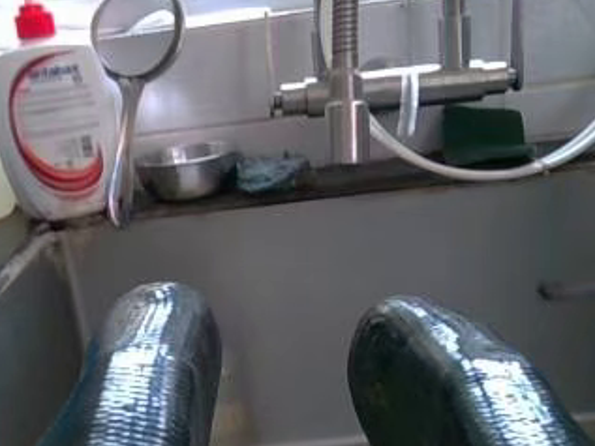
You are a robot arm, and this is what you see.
**Estimate the depth separation of the surface at 462,107 relative to the surface at 496,392. [meters] Answer in JSON.**
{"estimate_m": 0.555}

**distance from the surface at 462,107 to the surface at 143,70? [meters] Answer in JSON.**
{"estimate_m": 0.257}

**Depth estimate for the surface at 455,68, please. [meters] Answer in JSON.**
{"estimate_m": 0.571}

**Estimate depth: the surface at 387,223. [meters] Answer in JSON.**
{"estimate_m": 0.588}

**Judging from the image, how far is the surface at 141,55 from the surface at 496,392? [meters] Answer in JSON.**
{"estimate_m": 0.555}

**How far from the camera would you say the surface at 143,70 is? [meters] Answer in JSON.**
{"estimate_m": 0.586}

